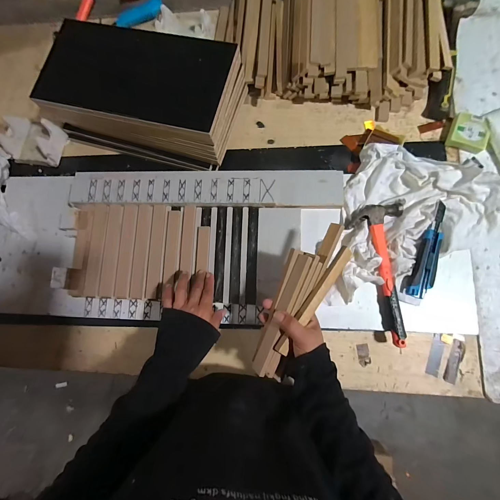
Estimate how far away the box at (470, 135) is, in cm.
50.4
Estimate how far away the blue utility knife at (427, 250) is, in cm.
45.2
